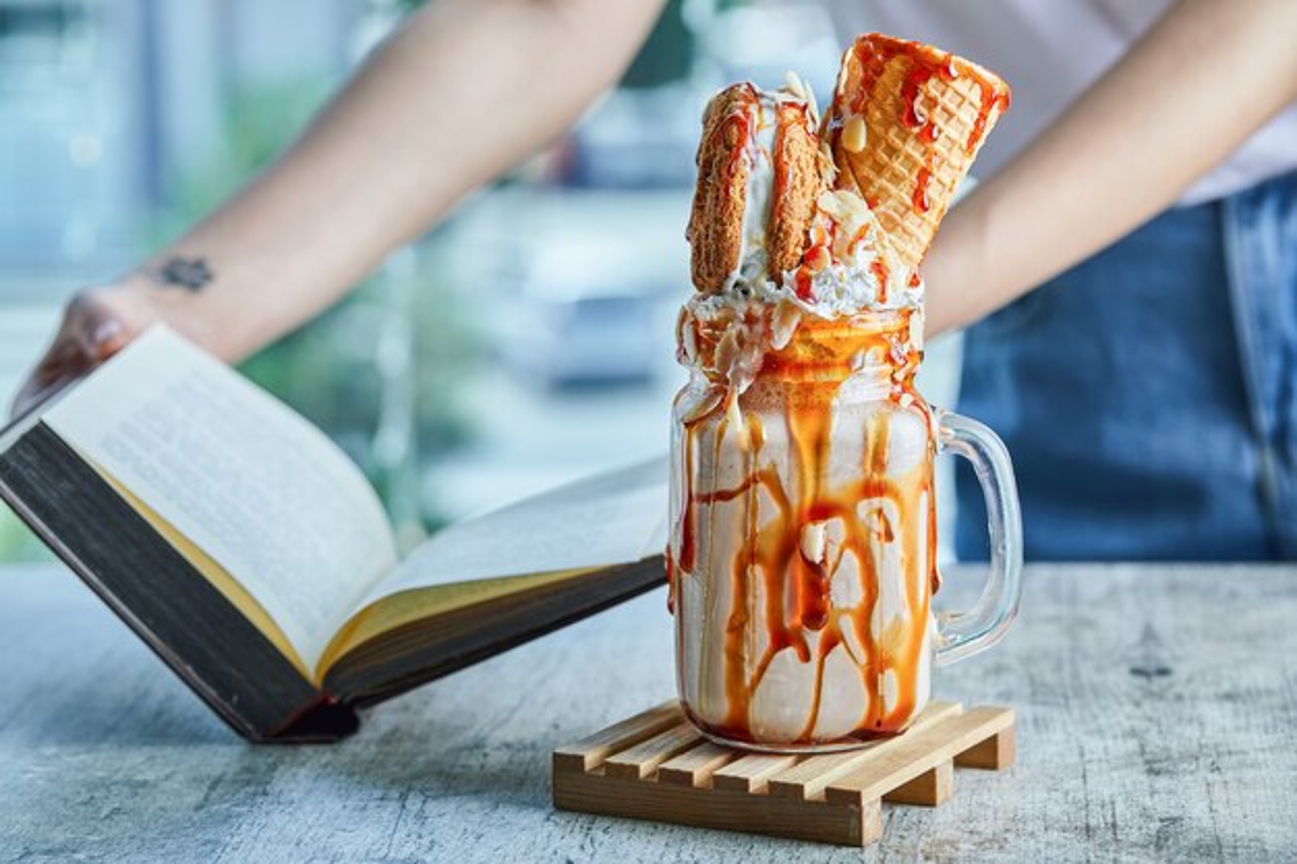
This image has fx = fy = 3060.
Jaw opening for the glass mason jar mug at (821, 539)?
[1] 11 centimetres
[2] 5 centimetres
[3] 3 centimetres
[1]
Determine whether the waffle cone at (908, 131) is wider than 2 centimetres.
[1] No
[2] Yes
[2]
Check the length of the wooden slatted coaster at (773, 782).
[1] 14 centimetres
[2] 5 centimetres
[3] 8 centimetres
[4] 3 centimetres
[1]
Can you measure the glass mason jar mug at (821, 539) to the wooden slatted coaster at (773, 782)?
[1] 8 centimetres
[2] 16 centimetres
[1]
